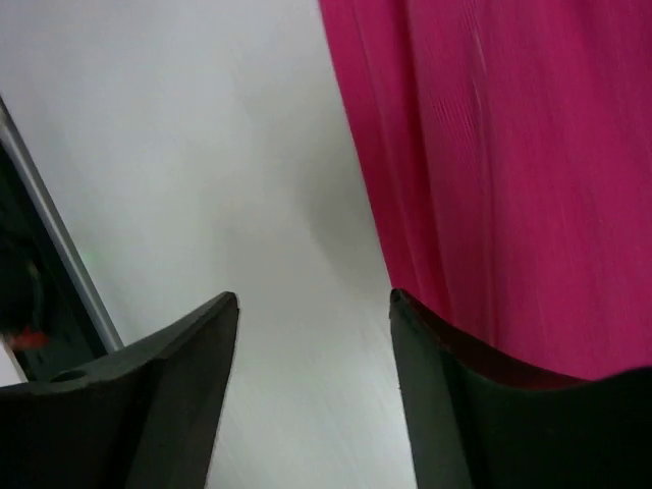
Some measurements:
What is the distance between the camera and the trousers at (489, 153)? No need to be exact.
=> Its depth is about 0.14 meters.
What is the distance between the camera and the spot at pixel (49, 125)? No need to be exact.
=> Its depth is about 0.25 meters.
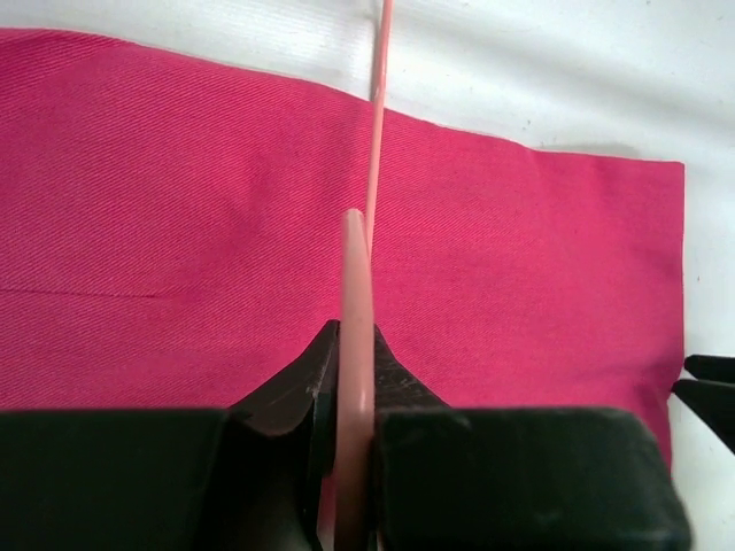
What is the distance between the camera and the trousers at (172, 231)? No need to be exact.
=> Its depth is about 0.20 meters.
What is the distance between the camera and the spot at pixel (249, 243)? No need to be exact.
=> Its depth is about 0.21 meters.
